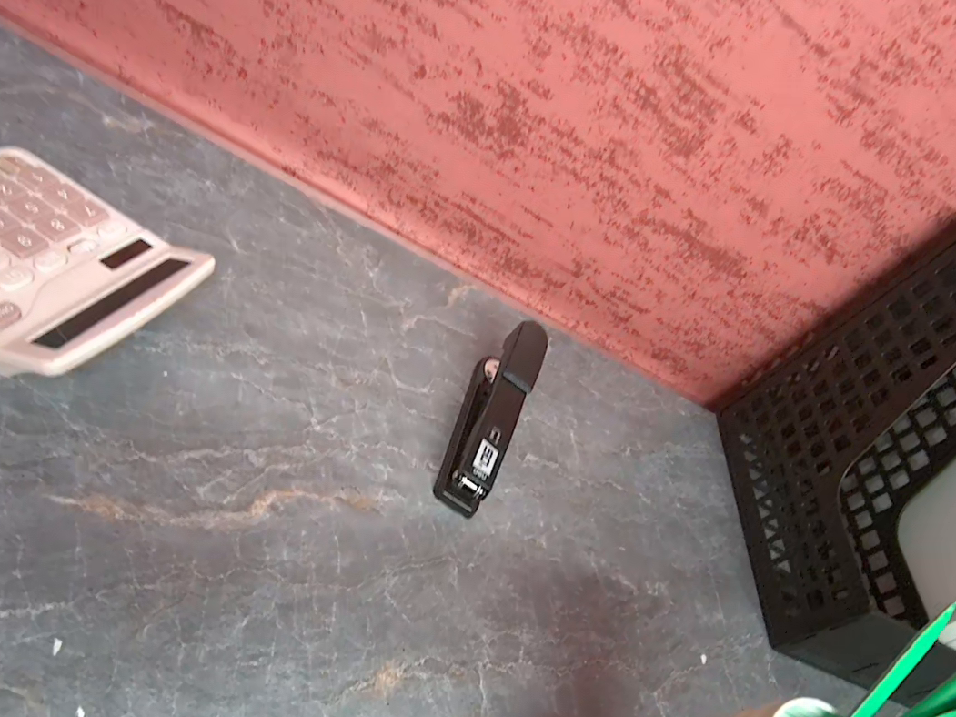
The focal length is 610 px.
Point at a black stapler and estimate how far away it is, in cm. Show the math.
Pixel: (505, 375)
Endpoints: (450, 506), (527, 320)
Size in the image = √((527 − 450)² + (506 − 320)²) = 201 px
True size ≈ 14.8 cm
Distance = focal length × true size ÷ size in the image = 610 × 14.8 ÷ 201 = 44.9 cm
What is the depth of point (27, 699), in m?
0.248
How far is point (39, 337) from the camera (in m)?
0.290
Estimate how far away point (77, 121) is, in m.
0.412
